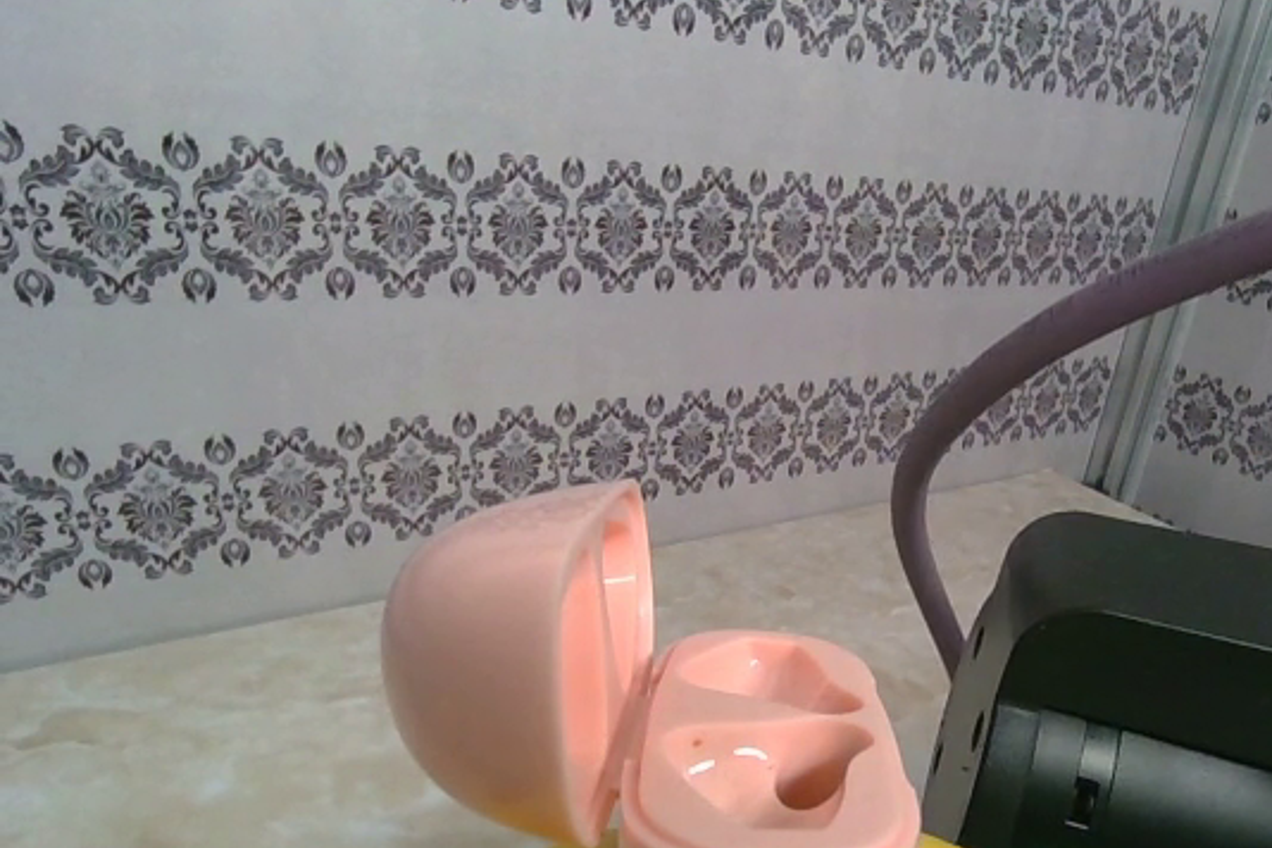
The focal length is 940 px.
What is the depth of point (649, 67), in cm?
48.7
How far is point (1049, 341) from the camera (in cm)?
13.0
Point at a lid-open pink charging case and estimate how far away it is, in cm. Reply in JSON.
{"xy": [744, 749], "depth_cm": 7.5}
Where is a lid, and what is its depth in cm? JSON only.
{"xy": [515, 630], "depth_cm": 6.8}
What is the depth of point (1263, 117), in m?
0.727
